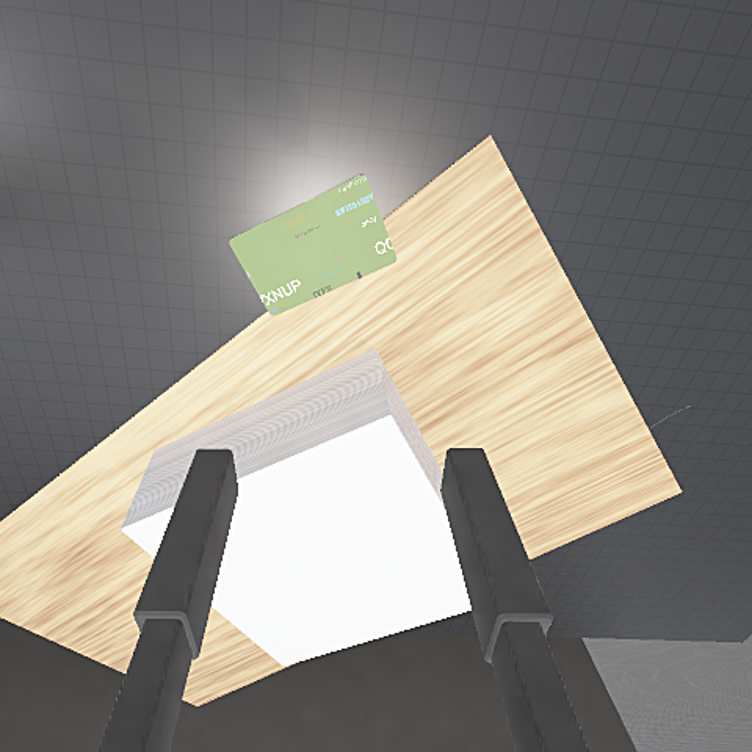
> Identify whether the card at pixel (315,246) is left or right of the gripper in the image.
To line up with the card at pixel (315,246), the gripper must shift left.
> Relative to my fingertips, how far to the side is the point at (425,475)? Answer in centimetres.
I need to move sideways to line up with the point at (425,475), and the move is 5.3 centimetres right.
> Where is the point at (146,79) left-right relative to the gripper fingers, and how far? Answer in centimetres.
The lateral offset of the point at (146,79) from the gripper fingertips is 9.5 centimetres left.
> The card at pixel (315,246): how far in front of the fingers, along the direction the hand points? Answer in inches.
The along-axis distance from the fingertips to the card at pixel (315,246) works out to 7.2 inches.
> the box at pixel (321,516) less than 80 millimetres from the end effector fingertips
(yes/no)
no
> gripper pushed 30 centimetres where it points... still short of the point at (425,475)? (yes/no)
no
